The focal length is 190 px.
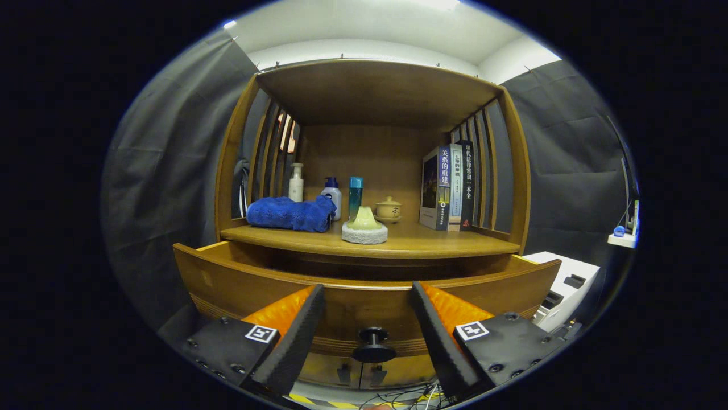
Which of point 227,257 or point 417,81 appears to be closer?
point 227,257

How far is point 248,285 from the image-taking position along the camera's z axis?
0.152m

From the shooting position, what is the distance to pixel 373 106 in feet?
1.483

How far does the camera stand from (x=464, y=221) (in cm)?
44.0

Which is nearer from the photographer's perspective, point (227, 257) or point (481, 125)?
point (227, 257)

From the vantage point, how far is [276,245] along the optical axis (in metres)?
0.261

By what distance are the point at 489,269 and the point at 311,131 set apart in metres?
0.724

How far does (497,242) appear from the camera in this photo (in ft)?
0.959

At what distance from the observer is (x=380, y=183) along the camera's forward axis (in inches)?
24.43

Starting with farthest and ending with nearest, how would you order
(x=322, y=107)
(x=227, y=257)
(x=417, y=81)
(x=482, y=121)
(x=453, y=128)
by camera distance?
(x=453, y=128) → (x=322, y=107) → (x=482, y=121) → (x=417, y=81) → (x=227, y=257)

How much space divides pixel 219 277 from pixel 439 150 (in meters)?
0.537

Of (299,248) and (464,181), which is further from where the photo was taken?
(464,181)

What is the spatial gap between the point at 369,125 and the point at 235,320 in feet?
2.269

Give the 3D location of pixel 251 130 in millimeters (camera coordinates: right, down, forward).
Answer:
(-777, -627, 941)

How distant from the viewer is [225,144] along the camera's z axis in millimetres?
241

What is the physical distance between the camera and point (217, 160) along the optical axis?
0.787 m

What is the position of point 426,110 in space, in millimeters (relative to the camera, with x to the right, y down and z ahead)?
(168, -339, 448)

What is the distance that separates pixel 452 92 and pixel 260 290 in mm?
550

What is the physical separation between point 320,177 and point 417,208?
0.357 metres

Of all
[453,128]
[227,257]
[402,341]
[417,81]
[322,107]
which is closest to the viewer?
[402,341]

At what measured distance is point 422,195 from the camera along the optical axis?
0.596 meters

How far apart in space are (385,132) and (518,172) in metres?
0.477

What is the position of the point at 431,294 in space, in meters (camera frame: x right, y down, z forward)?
(0.048, 0.072, 0.125)
